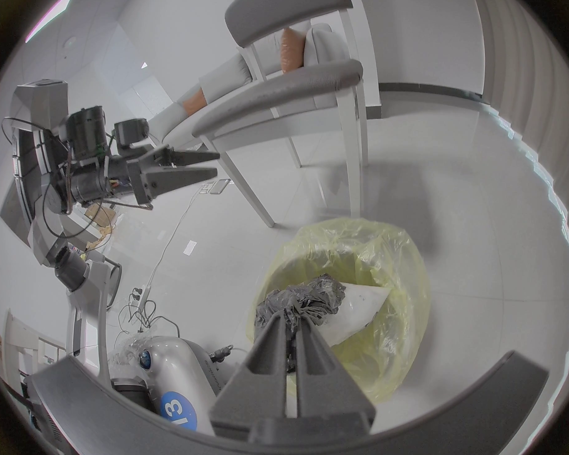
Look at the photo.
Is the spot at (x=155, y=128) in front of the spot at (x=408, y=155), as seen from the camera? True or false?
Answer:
false
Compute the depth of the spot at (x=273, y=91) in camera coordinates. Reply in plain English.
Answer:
I'd estimate 20 centimeters.
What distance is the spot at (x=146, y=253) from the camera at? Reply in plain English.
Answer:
Around 98 centimeters.
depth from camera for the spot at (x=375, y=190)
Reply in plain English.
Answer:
Close to 55 centimeters.
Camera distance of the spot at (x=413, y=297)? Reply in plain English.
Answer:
Its depth is about 16 centimeters.
